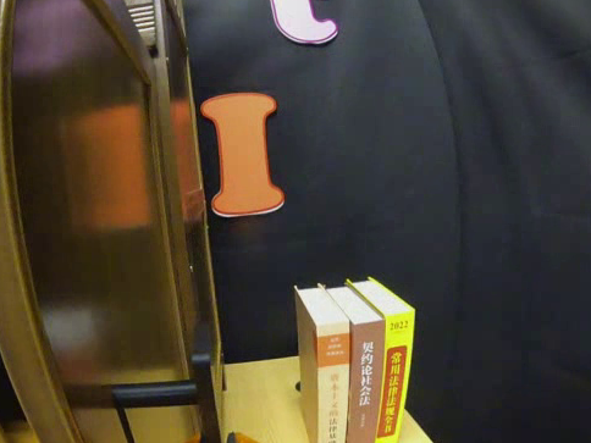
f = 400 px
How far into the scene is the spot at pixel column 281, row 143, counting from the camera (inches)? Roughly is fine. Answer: 36 in from the camera.
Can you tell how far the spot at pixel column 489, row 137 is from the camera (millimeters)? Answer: Approximately 917 mm.
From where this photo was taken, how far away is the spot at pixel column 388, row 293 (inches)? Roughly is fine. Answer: Close to 21 in.
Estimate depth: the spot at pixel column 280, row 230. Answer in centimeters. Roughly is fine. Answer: That's 93 cm.
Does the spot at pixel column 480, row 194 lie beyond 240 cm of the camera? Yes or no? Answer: no
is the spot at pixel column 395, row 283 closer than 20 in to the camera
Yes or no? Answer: no
